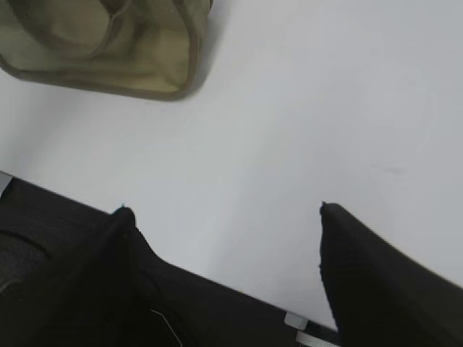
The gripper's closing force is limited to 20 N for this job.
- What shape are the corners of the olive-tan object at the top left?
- Rounded
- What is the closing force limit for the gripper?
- The closing force limit is 20 N.
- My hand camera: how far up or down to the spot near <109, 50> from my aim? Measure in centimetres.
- Up: 2.1 cm
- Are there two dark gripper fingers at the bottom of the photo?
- Yes, two dark fingers reach up from the bottom edge.
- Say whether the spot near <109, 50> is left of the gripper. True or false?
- True
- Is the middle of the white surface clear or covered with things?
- Clear
